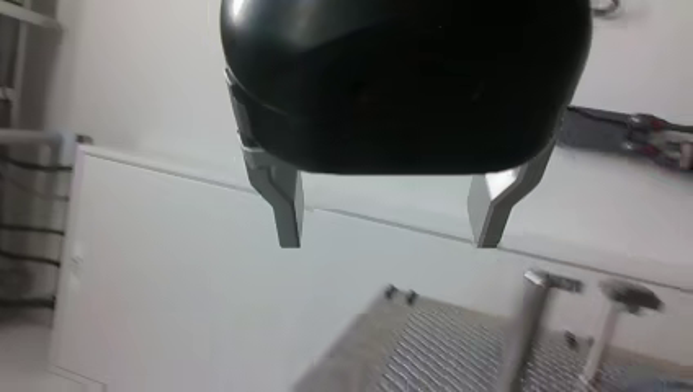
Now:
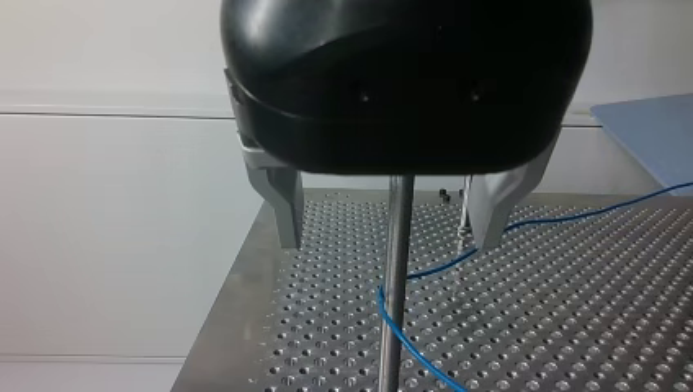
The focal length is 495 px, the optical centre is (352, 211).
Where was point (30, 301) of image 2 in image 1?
[143, 343]
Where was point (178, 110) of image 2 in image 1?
[320, 200]
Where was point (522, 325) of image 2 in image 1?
out of view
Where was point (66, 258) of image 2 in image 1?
[186, 312]
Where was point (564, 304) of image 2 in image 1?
out of view
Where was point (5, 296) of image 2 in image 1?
[125, 333]
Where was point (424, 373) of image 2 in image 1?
out of view
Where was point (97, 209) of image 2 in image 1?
[225, 274]
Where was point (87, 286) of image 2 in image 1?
[195, 344]
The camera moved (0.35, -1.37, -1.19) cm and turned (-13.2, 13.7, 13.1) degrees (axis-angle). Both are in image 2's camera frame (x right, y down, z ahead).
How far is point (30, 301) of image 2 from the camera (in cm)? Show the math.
Match in image 1: (143, 343)
Lens distortion: small
Corrected for the turn = (143, 343) rotated by (13.2, -13.7, -13.1) degrees = (28, 297)
Parallax in y = 297 - 301 = -4 px, too small to triangulate
Estimated depth ≈ 129.5 cm
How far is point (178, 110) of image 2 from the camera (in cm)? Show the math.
Match in image 1: (320, 200)
Lens distortion: small
Corrected for the turn = (320, 200) rotated by (13.2, -13.7, -13.1) degrees = (179, 103)
Parallax in y = 103 - 110 = -7 px, too small to triangulate
Estimated depth ≈ 115.0 cm
